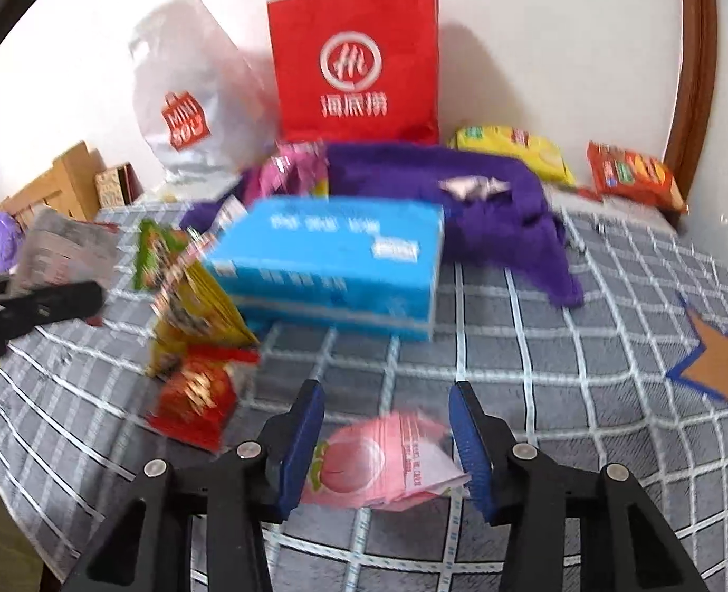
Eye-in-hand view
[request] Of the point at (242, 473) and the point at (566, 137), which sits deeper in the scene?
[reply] The point at (566, 137)
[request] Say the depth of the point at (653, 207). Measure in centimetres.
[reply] 35.9 centimetres
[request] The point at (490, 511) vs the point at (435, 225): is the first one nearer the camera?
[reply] Yep
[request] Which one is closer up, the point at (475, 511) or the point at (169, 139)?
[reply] The point at (475, 511)
